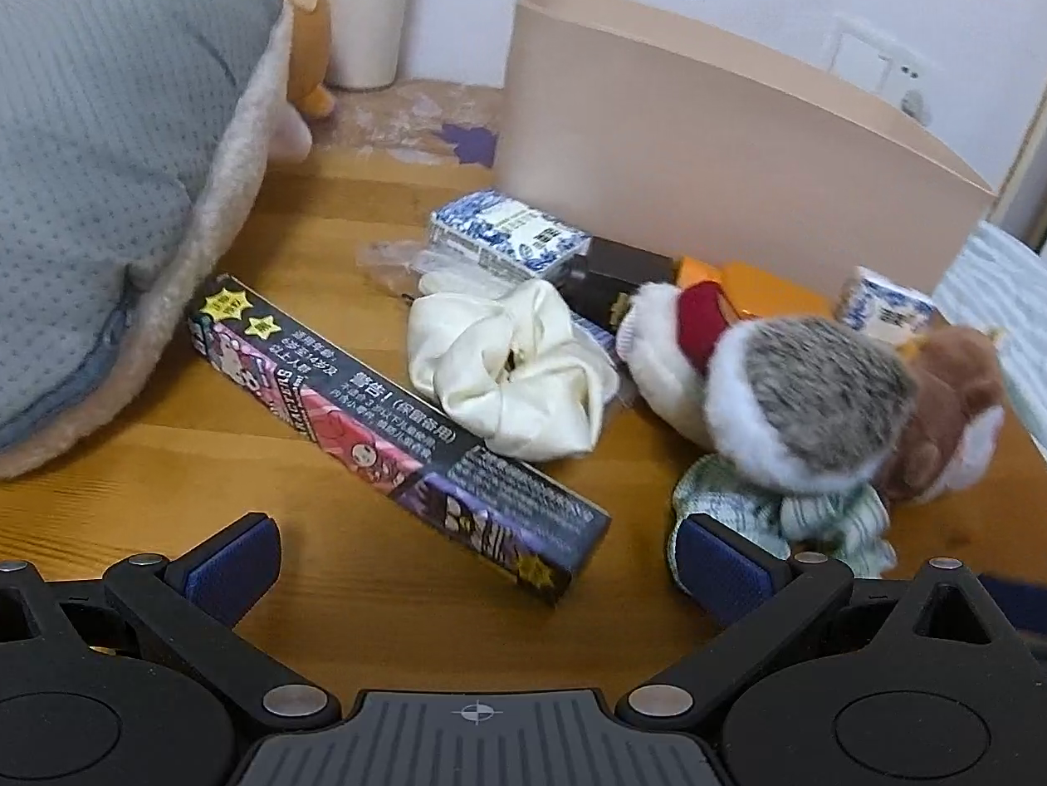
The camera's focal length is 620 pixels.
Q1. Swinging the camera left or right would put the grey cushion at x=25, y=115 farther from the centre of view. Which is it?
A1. right

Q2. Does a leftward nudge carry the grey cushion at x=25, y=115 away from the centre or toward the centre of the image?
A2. away from the centre

